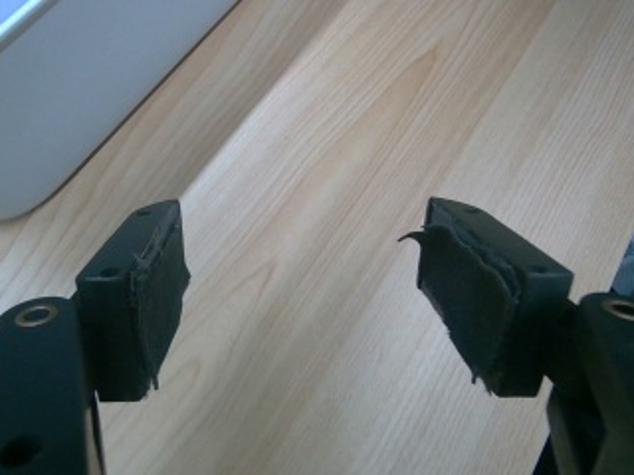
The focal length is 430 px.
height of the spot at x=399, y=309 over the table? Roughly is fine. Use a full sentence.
The spot at x=399, y=309 is 0 cm above the table.
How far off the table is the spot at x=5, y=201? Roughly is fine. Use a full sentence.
Relative to the table, the height of the spot at x=5, y=201 is 2 cm.
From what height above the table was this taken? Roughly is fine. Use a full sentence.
The camera is 17 cm above the table.
